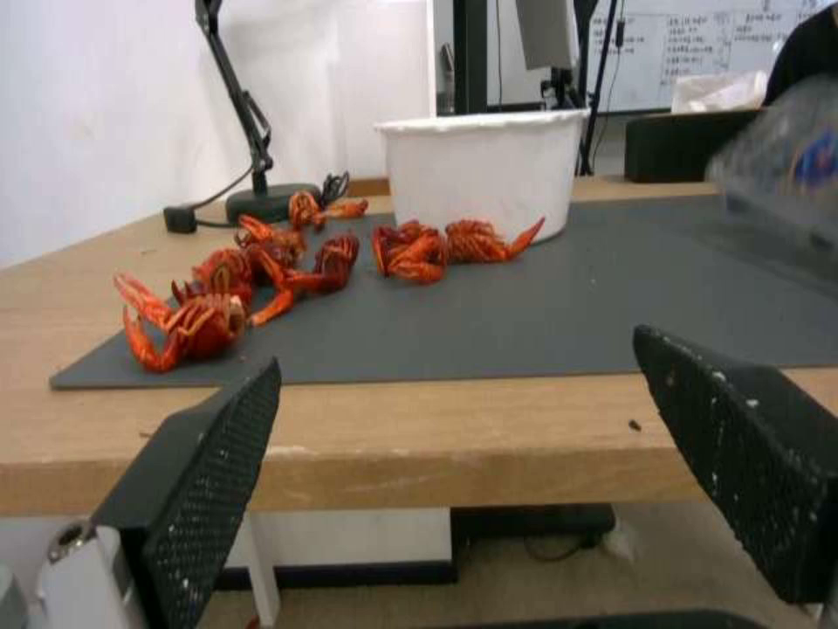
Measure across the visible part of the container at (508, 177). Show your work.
Real size ≈ 17.9 cm
Opposite edges: (390, 183), (573, 174)
Apparent size = √((573 − 390)² + (183 − 174)²) = 183 px
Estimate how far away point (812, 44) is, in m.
1.58
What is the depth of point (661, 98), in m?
2.38
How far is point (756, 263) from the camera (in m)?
0.34
